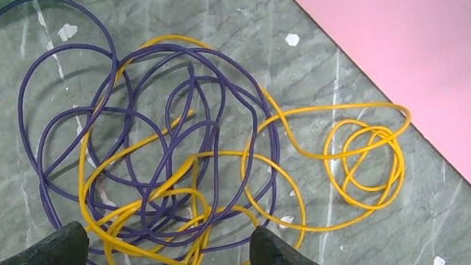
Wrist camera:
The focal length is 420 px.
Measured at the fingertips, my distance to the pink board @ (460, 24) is 0.22 m.
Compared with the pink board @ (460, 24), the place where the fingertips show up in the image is lower.
